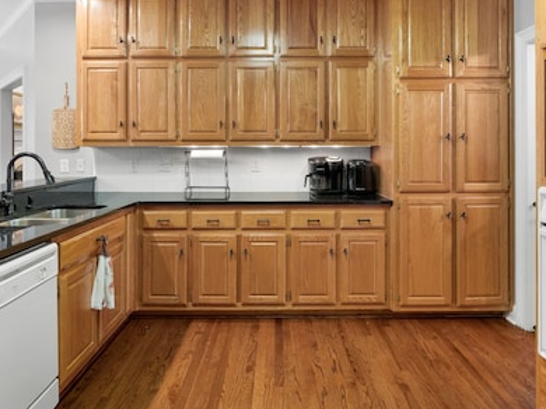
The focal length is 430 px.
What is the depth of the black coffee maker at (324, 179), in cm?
343.8
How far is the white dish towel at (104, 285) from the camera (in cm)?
242.0
